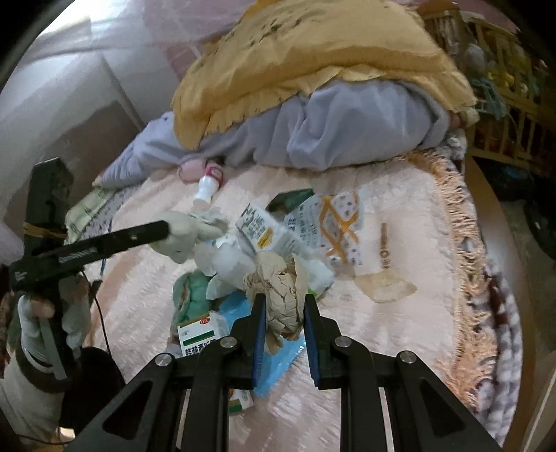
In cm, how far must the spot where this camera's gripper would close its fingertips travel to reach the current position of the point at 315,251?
12.0

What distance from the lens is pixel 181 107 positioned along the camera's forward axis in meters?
0.41

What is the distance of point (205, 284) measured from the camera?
0.27m

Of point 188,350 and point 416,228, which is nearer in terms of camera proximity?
point 188,350

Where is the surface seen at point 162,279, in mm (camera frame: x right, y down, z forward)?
(-217, 61, 352)

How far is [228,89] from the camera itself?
332 millimetres

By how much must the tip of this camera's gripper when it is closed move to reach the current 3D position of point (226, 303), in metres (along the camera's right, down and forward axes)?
(-0.069, 0.035, 0.132)

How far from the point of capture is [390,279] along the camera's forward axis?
0.20 m

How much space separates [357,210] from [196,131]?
45.5 cm

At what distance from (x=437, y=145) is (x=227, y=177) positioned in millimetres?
444

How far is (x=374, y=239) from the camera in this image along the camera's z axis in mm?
241

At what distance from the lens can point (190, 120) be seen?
42.9cm

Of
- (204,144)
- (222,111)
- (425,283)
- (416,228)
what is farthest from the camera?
(204,144)

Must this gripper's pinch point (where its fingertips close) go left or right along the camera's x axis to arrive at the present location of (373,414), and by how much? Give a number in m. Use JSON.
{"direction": "right", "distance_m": 0.025}

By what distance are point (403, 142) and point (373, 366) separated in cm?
30.8

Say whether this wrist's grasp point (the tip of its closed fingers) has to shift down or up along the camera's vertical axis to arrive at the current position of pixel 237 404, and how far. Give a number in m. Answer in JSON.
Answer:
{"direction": "down", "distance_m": 0.102}

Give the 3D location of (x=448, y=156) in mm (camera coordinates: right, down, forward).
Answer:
(265, -141, 236)

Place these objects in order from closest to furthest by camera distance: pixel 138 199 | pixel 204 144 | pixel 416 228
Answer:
pixel 416 228 → pixel 204 144 → pixel 138 199

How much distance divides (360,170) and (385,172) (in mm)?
44

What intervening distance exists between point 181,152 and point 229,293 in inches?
19.76

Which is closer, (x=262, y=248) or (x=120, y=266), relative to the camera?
(x=262, y=248)

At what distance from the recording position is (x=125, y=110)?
4.350ft

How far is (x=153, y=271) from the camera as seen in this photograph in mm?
379

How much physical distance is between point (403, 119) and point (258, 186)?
287mm

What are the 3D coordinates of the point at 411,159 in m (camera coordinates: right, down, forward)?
(0.206, -0.137, 0.271)

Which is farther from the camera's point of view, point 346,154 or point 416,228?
point 346,154

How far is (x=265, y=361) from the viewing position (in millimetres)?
180
